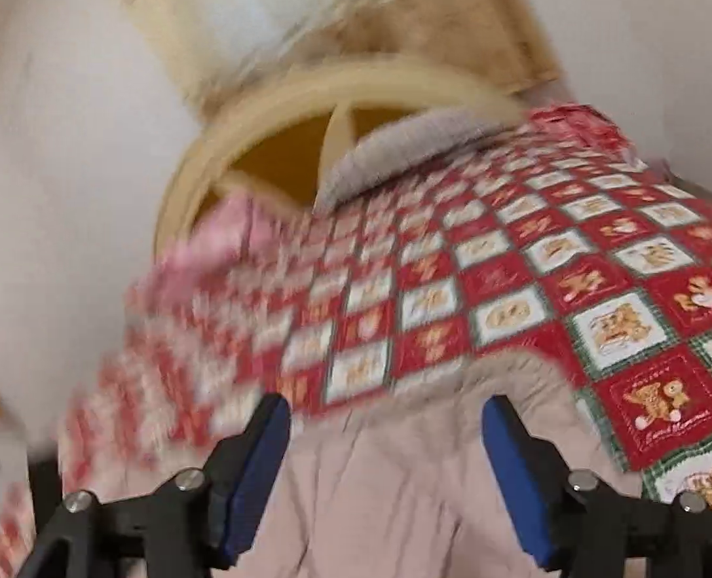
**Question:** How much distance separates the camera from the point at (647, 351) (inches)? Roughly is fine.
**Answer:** 11

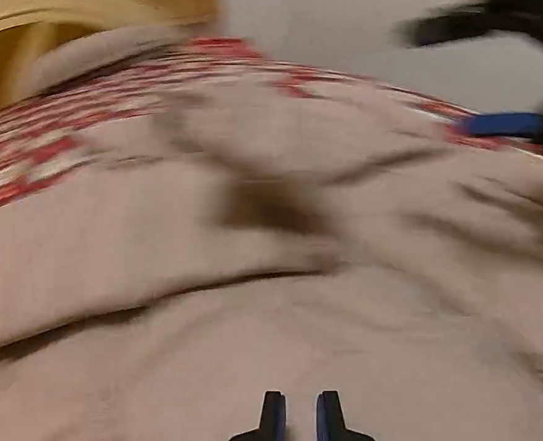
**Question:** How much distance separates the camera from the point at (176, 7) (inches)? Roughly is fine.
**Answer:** 61

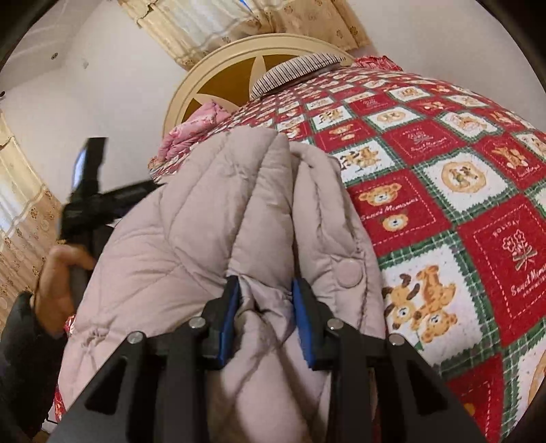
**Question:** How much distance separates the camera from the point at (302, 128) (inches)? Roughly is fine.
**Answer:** 15

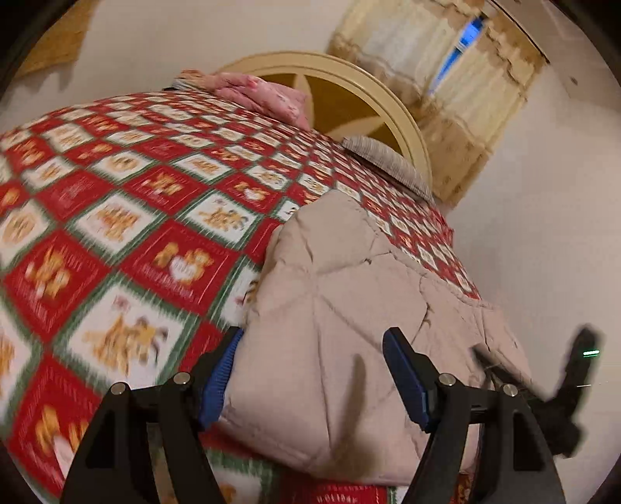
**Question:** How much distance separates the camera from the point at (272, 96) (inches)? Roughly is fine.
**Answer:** 36

